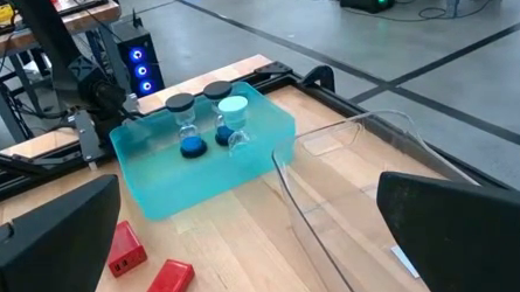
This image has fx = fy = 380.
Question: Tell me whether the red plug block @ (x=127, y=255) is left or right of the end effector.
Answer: left

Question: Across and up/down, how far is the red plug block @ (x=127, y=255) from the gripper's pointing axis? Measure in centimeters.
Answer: left 11.9 / down 25.0

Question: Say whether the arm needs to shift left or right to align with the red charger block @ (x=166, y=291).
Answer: left

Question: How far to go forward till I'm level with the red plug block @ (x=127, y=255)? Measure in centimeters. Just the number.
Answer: 27.5

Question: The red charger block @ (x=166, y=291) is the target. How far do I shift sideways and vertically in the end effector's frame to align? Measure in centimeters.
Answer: left 6.7 / down 25.6

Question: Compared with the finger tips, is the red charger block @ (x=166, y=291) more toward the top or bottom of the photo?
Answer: bottom

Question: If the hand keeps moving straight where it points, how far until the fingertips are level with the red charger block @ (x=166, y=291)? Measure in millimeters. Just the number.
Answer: 224

